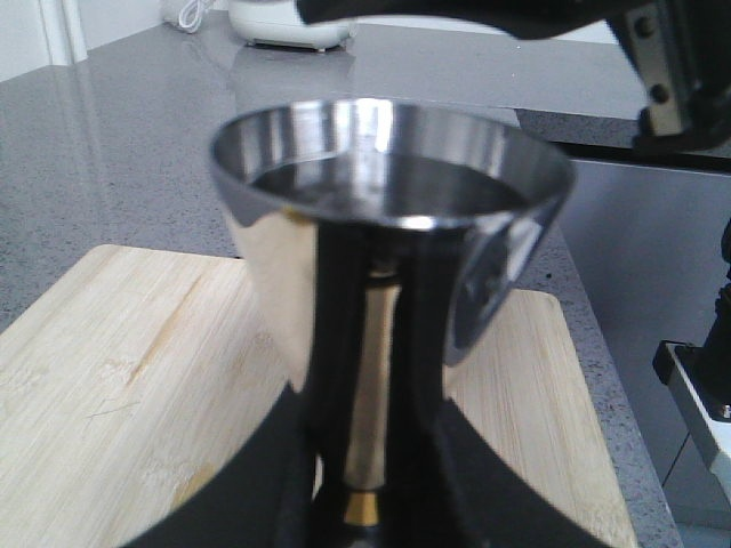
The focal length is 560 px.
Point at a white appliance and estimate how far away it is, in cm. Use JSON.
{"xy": [263, 22], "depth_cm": 91.7}
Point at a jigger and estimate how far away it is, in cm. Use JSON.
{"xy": [311, 182], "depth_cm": 11.8}
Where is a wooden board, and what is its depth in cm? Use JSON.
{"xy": [141, 371], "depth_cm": 25.6}
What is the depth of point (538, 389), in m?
0.264
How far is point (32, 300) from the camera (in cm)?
32.5
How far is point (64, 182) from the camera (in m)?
0.461
